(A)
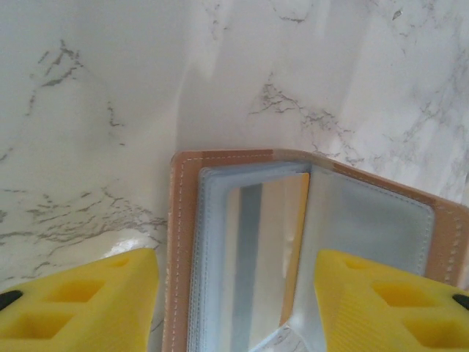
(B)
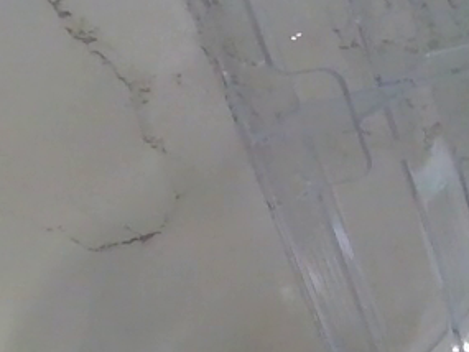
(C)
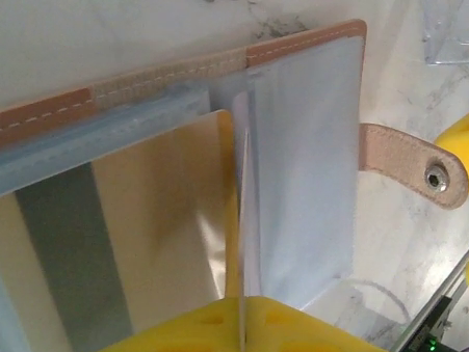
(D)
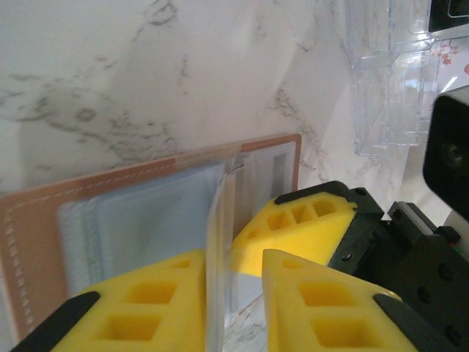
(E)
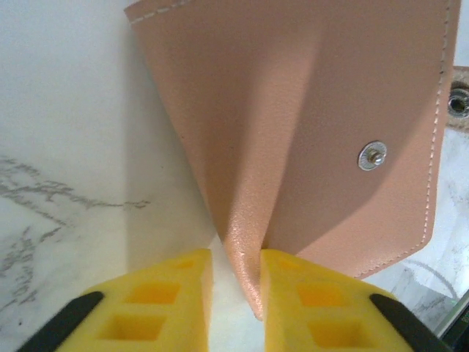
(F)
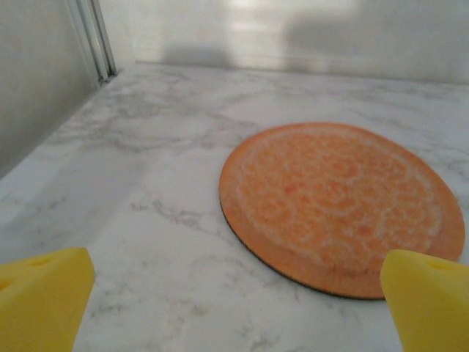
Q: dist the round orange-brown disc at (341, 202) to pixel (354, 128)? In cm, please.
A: Close to 12.5 cm.
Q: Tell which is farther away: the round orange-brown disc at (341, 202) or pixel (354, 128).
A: I'd go with pixel (354, 128).
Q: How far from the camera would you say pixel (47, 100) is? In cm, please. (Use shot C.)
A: It's 7.6 cm away.
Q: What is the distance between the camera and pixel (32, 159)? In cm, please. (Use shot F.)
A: Maybe 30.8 cm.
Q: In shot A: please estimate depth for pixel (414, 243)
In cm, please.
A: 10.7 cm, roughly.
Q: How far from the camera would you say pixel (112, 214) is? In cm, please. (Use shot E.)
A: Depth: 7.5 cm.
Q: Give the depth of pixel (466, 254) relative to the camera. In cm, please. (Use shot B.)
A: Close to 23.5 cm.
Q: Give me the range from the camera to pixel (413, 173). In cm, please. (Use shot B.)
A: 21.5 cm from the camera.
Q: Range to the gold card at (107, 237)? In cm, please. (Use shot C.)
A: It's roughly 7.6 cm from the lens.
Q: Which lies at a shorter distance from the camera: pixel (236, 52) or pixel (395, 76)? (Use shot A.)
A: Looks like pixel (236, 52).
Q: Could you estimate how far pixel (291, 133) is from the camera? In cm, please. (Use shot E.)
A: 7.2 cm from the camera.
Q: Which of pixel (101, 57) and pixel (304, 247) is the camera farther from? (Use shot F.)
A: Pixel (101, 57) is the more distant one.
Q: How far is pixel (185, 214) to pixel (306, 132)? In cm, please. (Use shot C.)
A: 5.2 cm
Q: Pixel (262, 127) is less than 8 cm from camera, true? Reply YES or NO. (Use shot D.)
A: NO
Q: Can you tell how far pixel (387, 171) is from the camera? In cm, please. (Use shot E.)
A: 8.7 cm, roughly.
